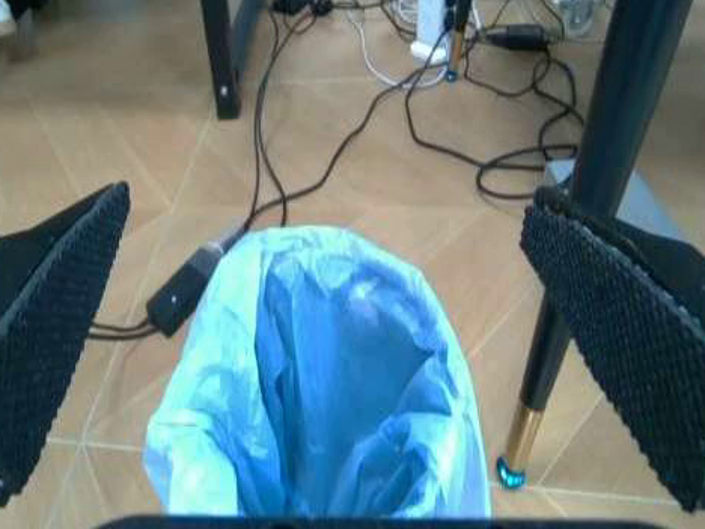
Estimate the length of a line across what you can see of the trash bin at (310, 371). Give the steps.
Actual size ~ 22.8 cm
Opposite edges: (176, 371), (468, 373)
Apparent size = sqrt((468 - 176)**2 + (373 - 371)**2) = 292 px
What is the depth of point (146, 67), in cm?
137.7
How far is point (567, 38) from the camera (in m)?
1.21
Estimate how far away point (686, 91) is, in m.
1.01
